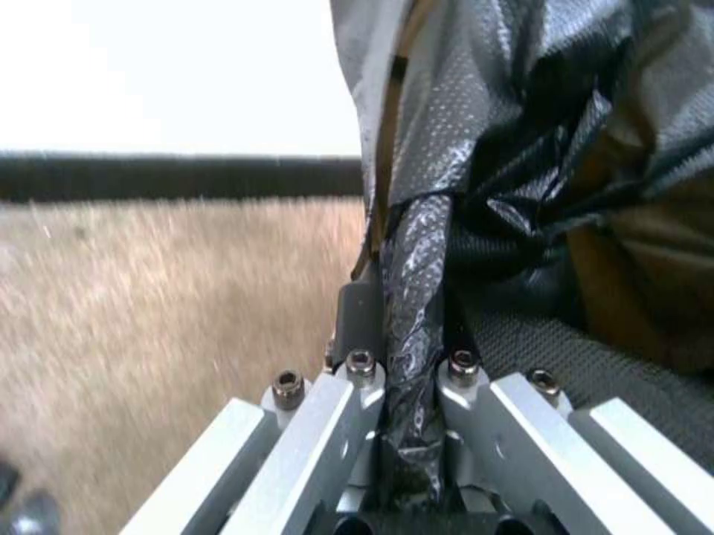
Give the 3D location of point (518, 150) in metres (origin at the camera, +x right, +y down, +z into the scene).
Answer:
(0.055, -0.031, 0.123)

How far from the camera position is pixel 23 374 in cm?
30.9

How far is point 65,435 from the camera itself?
29.4cm

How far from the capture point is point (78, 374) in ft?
1.053

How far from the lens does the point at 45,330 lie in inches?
13.07

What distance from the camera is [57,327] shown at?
33.7cm

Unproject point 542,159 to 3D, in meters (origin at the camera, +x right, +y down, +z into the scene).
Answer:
(0.066, -0.029, 0.128)

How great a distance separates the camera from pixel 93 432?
30.0 cm

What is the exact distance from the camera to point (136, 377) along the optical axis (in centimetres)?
33.2

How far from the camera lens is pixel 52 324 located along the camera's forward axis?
0.336 metres

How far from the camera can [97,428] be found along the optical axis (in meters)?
0.302

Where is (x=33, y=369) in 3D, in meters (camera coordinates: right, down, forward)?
(-0.283, 0.065, 0.313)
